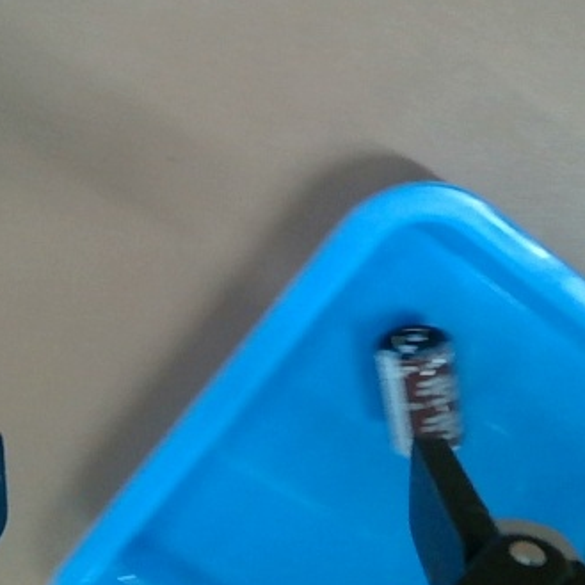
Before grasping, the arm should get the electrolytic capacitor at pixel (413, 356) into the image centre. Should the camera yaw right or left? Right.
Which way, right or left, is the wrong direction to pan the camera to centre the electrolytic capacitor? Left.
